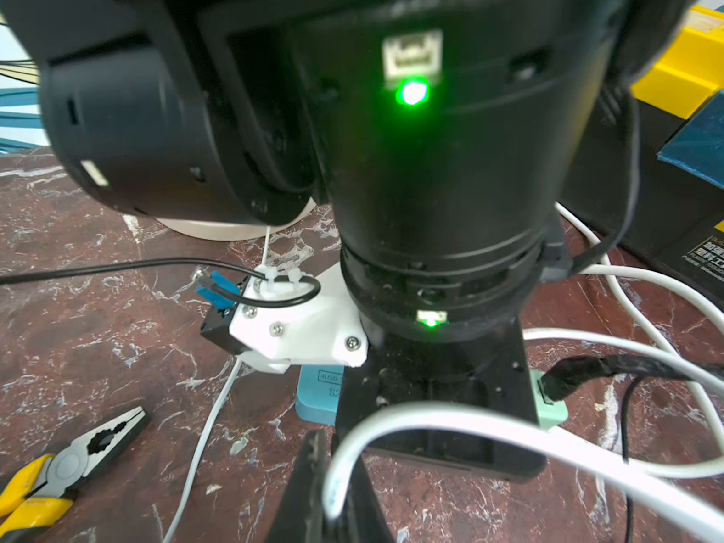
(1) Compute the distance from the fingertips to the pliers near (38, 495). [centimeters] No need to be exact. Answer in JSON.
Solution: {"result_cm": 19}
